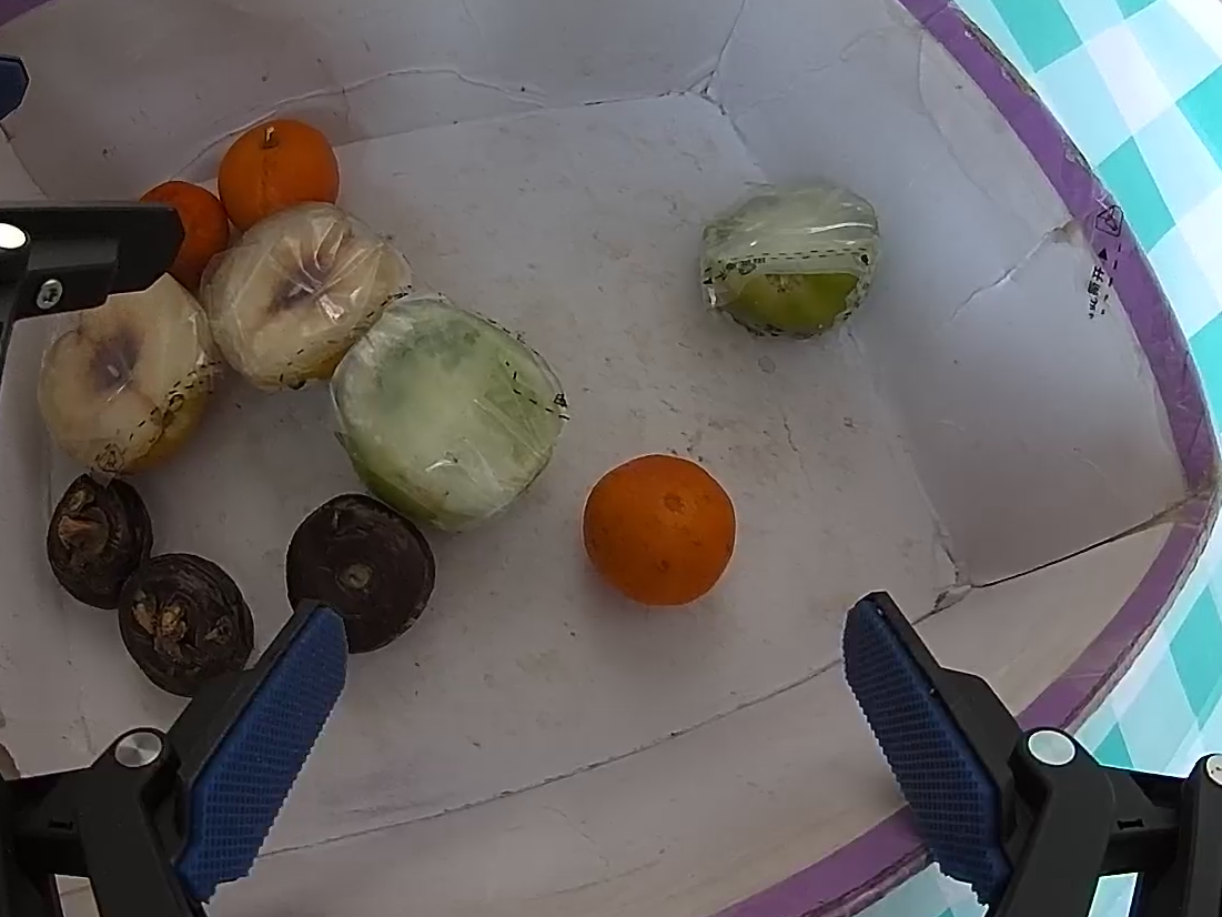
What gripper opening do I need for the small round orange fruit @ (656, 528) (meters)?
0.042 meters.
